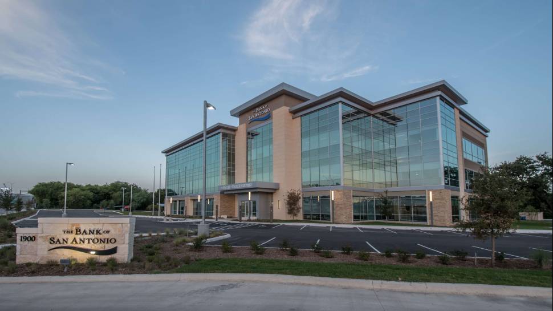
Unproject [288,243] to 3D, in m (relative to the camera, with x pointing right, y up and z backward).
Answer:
(0.58, -4.15, -15.41)

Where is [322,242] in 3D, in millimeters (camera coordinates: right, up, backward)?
(2416, -4536, -16969)

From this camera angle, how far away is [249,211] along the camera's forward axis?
4394 centimetres

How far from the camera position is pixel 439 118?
114ft

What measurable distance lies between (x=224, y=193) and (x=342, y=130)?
73.9 ft

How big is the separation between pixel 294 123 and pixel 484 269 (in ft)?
116

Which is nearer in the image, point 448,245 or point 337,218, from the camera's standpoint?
point 448,245

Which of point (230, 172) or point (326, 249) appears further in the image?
point (230, 172)

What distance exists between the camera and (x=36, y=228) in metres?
11.0

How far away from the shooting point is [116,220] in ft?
37.0

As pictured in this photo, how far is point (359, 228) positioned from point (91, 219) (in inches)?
906

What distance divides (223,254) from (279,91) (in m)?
33.1

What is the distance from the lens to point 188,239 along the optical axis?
1612 centimetres

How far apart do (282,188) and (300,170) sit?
134 inches

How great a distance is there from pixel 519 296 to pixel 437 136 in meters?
30.6

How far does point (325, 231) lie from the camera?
2495cm

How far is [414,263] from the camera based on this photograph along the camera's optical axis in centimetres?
1048

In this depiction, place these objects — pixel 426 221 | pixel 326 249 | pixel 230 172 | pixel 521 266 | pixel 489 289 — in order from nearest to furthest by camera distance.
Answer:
pixel 489 289 → pixel 521 266 → pixel 326 249 → pixel 426 221 → pixel 230 172

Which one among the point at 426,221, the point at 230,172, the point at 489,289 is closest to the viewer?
the point at 489,289

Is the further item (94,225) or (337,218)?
(337,218)

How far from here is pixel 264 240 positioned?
17.9 metres

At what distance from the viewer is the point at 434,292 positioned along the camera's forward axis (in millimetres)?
7328

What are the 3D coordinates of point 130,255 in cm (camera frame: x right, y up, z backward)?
(-500, -341, -1115)
